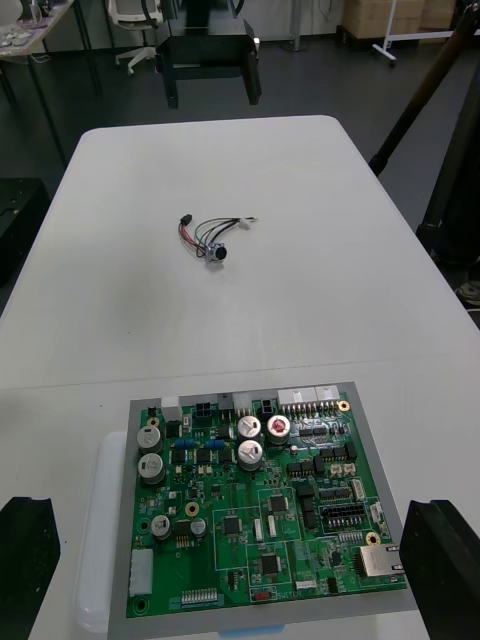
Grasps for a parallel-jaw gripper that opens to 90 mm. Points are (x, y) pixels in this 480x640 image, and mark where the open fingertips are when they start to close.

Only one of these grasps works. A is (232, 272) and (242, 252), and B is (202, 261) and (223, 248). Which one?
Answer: B

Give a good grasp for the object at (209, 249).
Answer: [[208, 267], [229, 249]]

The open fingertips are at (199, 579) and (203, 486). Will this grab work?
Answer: Yes

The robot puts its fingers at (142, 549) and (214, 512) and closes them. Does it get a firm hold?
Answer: No

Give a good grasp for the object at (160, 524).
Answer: [[150, 508], [211, 553]]

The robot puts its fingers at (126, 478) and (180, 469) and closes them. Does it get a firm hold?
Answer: Yes

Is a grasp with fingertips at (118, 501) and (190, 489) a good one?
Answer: No

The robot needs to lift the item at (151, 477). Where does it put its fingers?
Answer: [[118, 477], [187, 464]]

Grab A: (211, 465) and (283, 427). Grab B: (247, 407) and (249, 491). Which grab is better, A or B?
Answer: B

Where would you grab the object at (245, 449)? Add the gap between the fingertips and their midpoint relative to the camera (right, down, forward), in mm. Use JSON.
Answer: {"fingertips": [[245, 488], [251, 409]], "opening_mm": 63, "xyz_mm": [11, 94, 296]}

